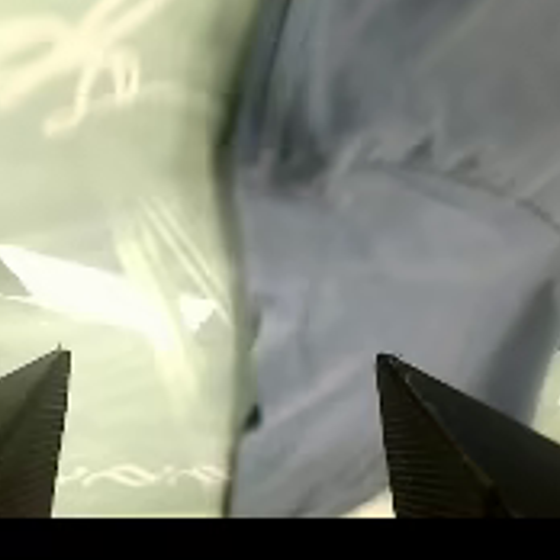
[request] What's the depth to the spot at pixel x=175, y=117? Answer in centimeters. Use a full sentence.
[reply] The spot at pixel x=175, y=117 is at a depth of 16.3 cm.
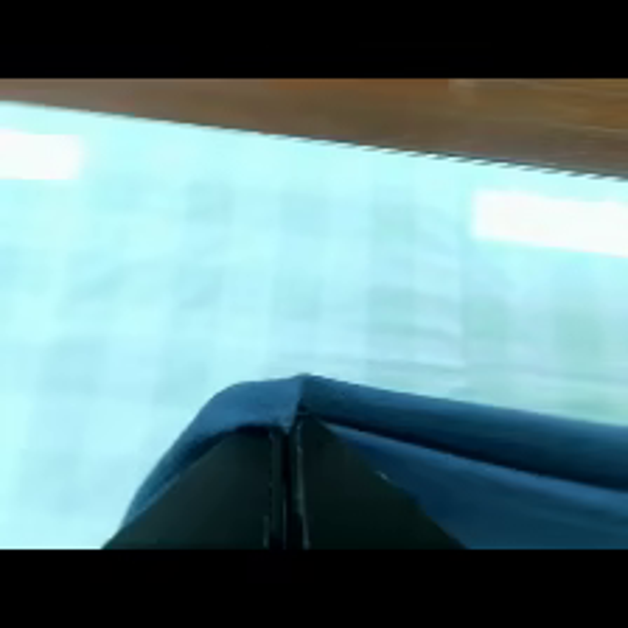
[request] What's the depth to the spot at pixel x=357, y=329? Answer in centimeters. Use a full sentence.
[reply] The spot at pixel x=357, y=329 is at a depth of 50.6 cm.
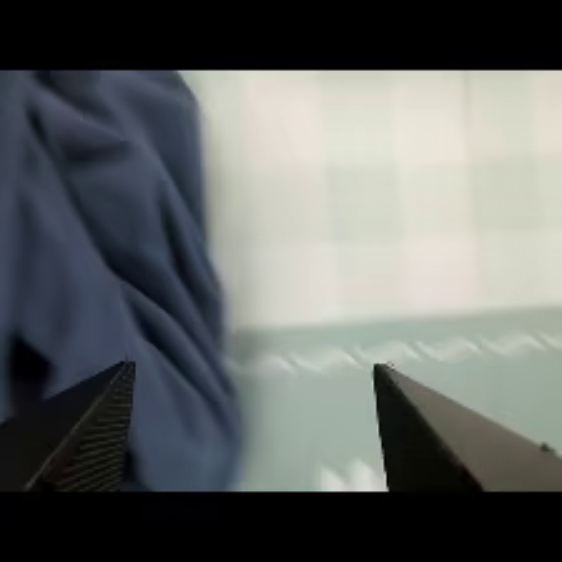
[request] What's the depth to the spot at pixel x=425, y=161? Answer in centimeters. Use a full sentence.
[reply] The spot at pixel x=425, y=161 is at a depth of 32.1 cm.
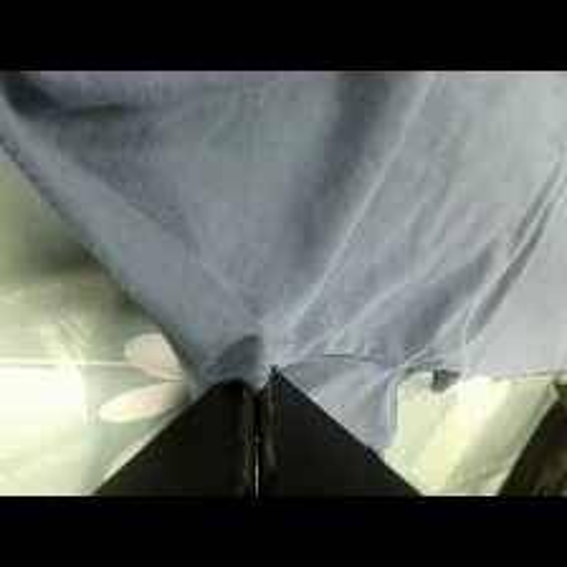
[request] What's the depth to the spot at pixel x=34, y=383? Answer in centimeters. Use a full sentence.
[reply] The spot at pixel x=34, y=383 is at a depth of 16.1 cm.
